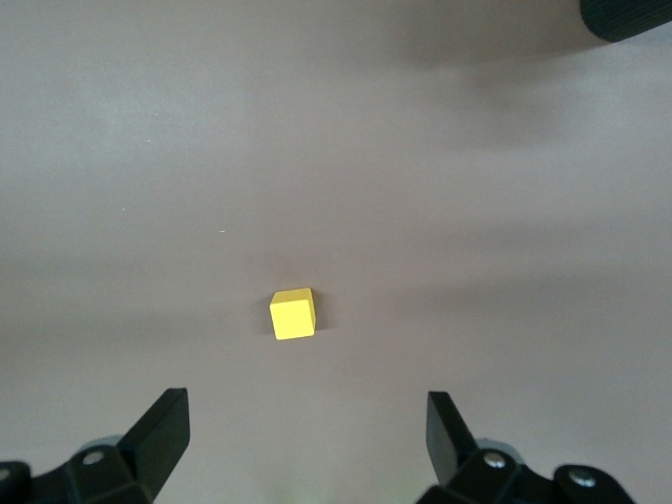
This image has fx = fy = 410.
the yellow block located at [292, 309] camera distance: 49.6 centimetres
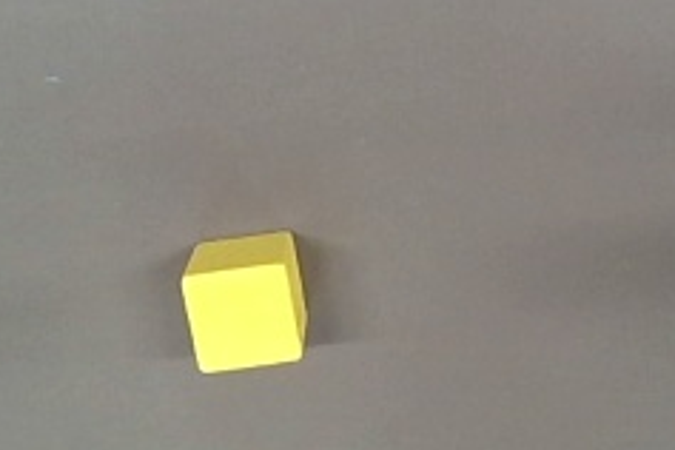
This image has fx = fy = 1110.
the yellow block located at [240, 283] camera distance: 49.6 centimetres
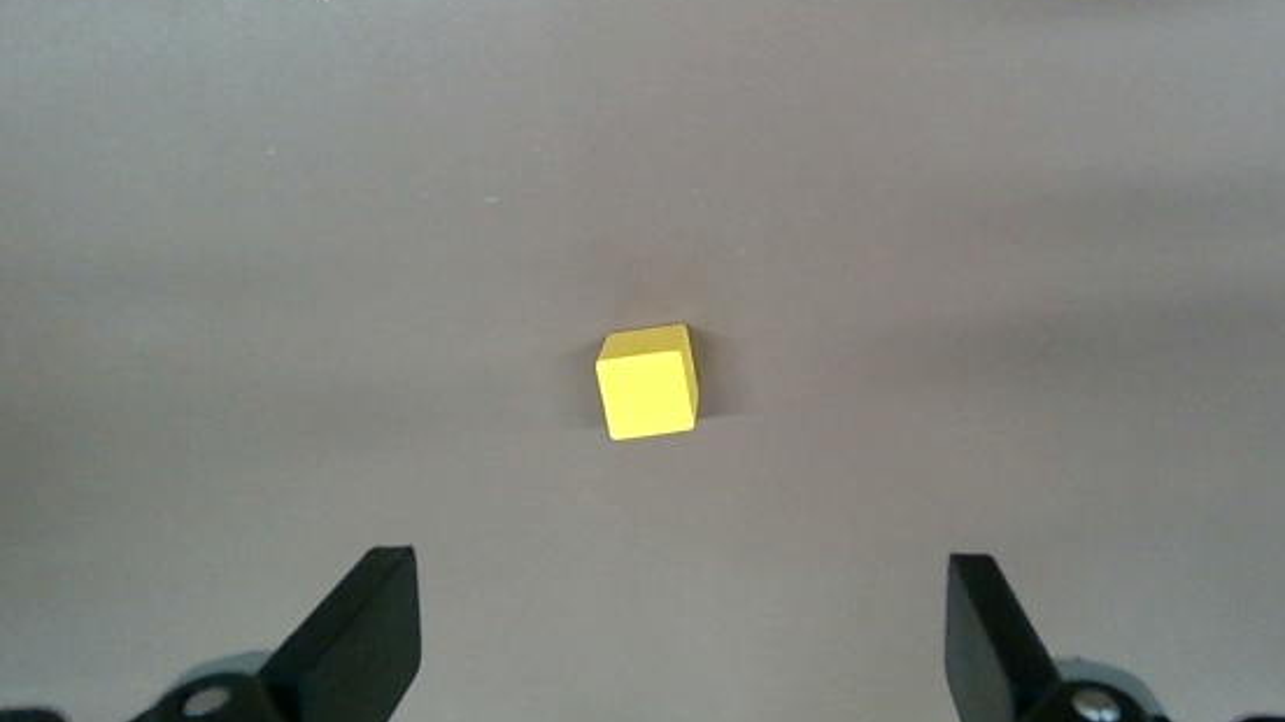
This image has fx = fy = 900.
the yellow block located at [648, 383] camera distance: 49.7 centimetres
